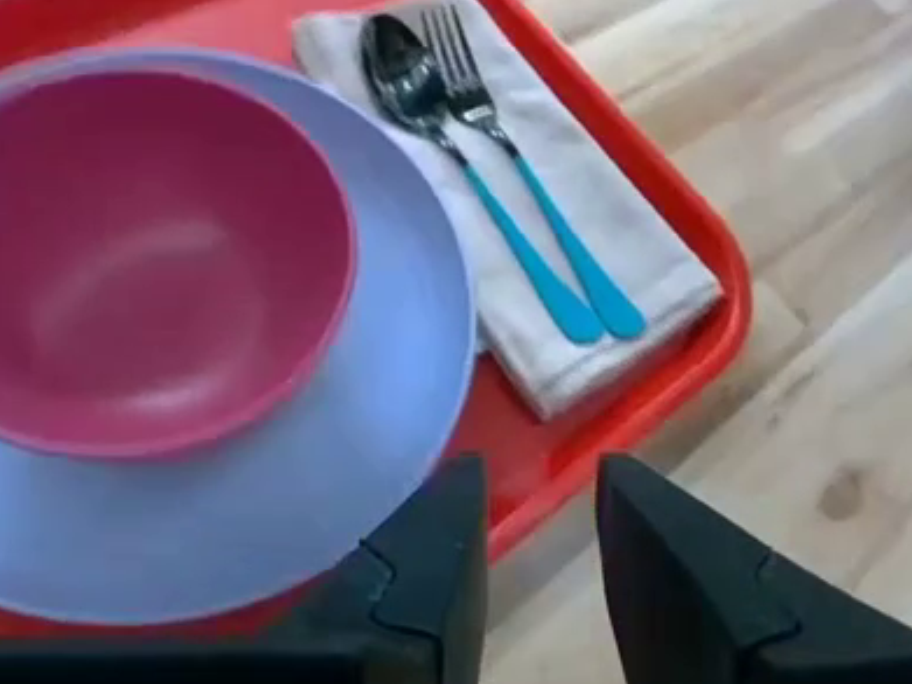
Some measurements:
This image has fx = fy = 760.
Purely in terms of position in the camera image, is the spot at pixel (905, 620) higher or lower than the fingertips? lower
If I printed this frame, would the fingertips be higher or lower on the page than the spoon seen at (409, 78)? lower
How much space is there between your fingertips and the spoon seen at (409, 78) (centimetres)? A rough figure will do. 33 centimetres
